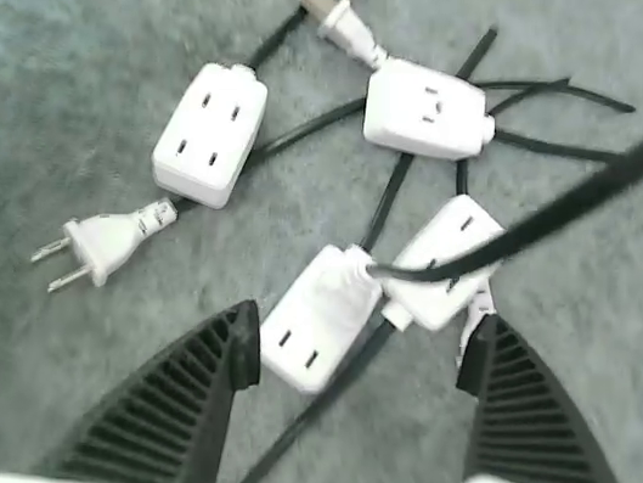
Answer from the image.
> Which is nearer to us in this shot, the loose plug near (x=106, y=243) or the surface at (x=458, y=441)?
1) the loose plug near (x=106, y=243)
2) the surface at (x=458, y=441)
1
